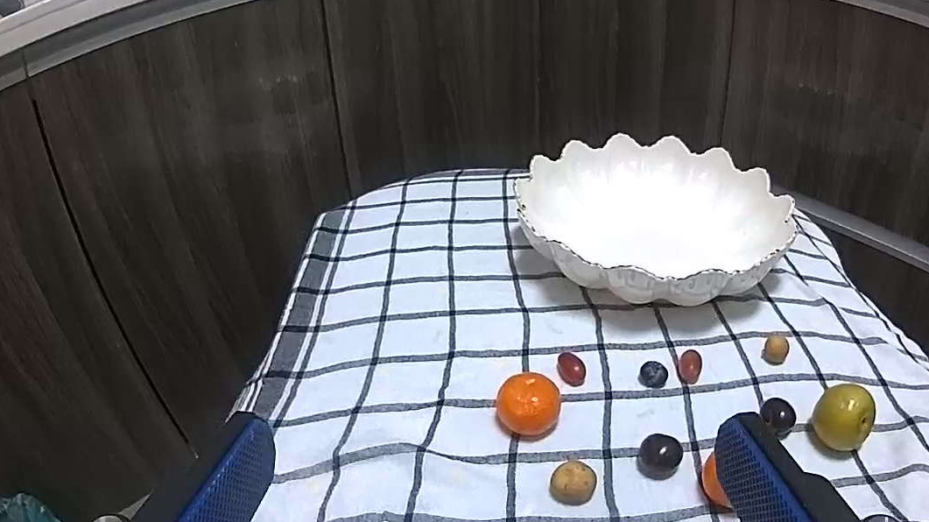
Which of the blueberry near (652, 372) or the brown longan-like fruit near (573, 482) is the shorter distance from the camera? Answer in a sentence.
Of the blueberry near (652, 372) and the brown longan-like fruit near (573, 482), the camera is closer to the brown longan-like fruit.
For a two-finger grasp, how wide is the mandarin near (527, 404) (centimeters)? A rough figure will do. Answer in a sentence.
Width-wise, the mandarin near (527, 404) comes in at 4 cm.
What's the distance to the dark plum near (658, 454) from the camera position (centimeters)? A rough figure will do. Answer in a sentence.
From where the picture was taken, the dark plum near (658, 454) is about 31 cm away.
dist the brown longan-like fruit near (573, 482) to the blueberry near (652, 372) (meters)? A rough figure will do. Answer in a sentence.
The vector from the brown longan-like fruit near (573, 482) to the blueberry near (652, 372) has a length of 0.12 m.
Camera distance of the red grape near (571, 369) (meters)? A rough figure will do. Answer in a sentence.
The red grape near (571, 369) sits 0.39 m from the camera.
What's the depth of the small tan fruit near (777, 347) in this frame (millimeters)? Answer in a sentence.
Looking through the camera, the small tan fruit near (777, 347) is about 388 mm away.
